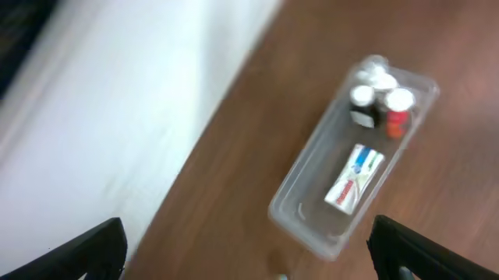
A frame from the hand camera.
For alignment with the small jar at pixel (364,113), the direction of travel is right.
The distance between the lens and the small jar at pixel (364,113) is 43cm.
